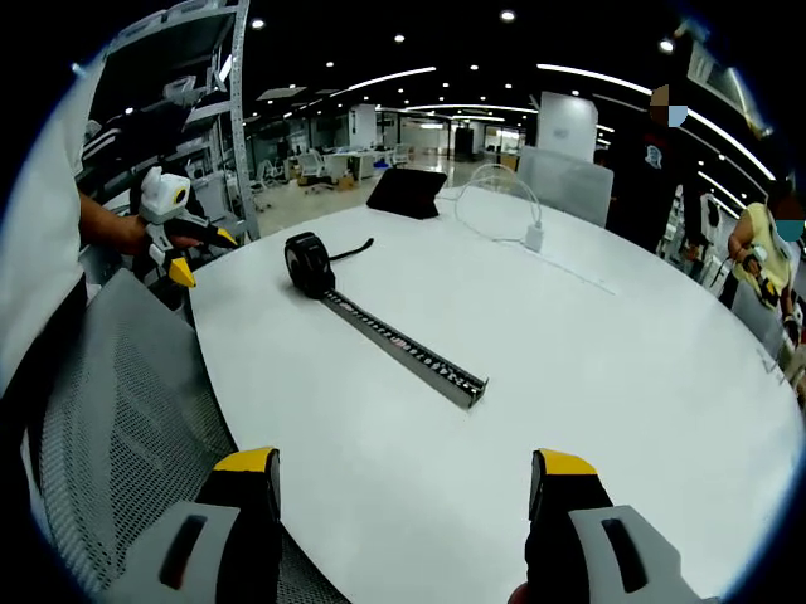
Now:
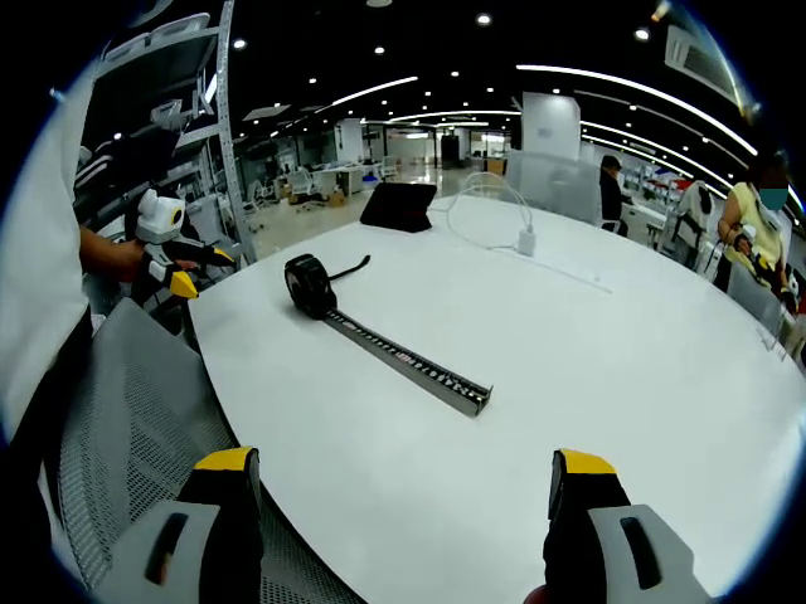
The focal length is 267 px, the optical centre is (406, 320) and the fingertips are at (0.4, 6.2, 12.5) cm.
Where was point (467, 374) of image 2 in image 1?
[463, 364]
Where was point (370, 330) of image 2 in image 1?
[367, 312]
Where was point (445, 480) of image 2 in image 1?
[431, 472]
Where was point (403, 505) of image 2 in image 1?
[388, 496]
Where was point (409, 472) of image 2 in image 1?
[396, 462]
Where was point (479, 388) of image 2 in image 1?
[474, 379]
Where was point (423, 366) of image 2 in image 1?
[418, 353]
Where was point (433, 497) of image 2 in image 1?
[419, 490]
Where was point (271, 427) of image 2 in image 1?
[260, 407]
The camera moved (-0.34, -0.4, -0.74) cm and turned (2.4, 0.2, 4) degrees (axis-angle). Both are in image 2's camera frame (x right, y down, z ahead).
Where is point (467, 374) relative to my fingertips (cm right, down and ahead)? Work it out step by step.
Match in image 1: (463, 364)
Lens distortion: small
With the camera's turn undone = (463, 364) rotated by (-2.4, -0.2, -4) degrees = (466, 371)
Shift in y = 371 − 374 = -3 px, too small to triangulate
Depth ≈ 27.9 cm
Right of the camera ≈ 6.7 cm
Down from the camera ≈ 5.9 cm
Offset = (right, down, depth) − fingertips = (6.7, 5.9, 27.9) − (0.4, 6.2, 12.5) = (6.3, -0.3, 15.4) cm
Between the fingers? no
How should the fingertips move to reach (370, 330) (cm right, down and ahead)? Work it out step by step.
Match in image 1: (367, 312)
Lens distortion: small
With the camera's turn undone = (367, 312) rotated by (-2.4, -0.2, -4) degrees = (366, 326)
Shift in x = 366 − 370 = -4 px, too small to triangulate
Depth ≈ 33.8 cm
Right of the camera = (x − centre x) × depth / focal length = (370 − 406) × 33.8 / 267 = -4.6 cm
Down from the camera = (y − centre y) × depth / focal length = (330 − 320) × 33.8 / 267 = 1.3 cm
Offset = (right, down, depth) − fingertips = (-4.6, 1.3, 33.8) − (0.4, 6.2, 12.5) = (-5.0, -4.9, 21.3) cm
Between the fingers? no
